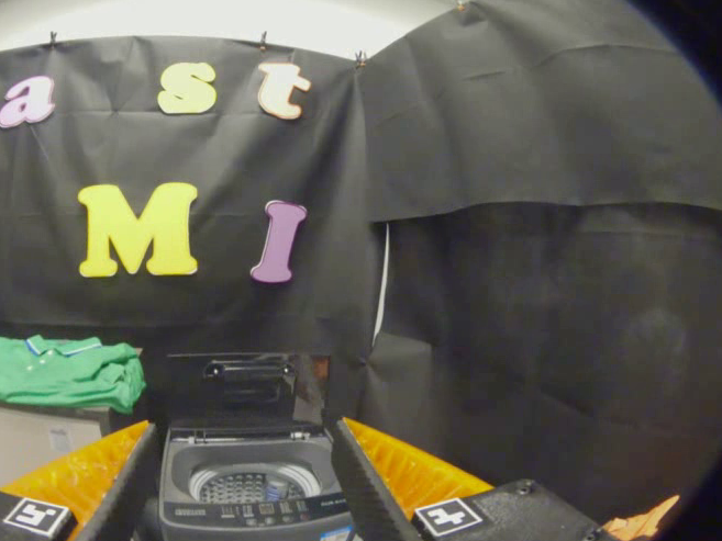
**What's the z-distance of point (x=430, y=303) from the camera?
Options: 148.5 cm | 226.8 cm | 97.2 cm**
97.2 cm

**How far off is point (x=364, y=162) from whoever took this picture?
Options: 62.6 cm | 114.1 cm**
114.1 cm

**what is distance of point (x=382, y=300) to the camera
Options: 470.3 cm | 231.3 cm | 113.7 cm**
113.7 cm

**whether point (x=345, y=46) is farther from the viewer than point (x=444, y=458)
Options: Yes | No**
Yes

